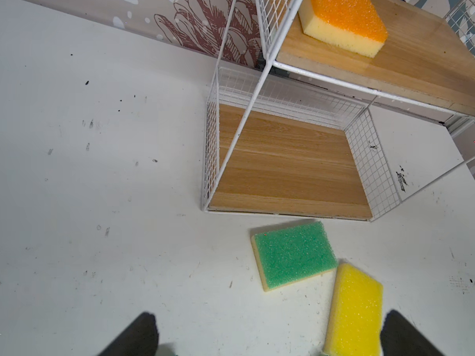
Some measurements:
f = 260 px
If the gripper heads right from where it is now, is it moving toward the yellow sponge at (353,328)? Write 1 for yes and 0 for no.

1

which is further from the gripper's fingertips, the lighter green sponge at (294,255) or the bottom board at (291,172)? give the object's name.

The bottom board

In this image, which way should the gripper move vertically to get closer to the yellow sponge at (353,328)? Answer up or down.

Down

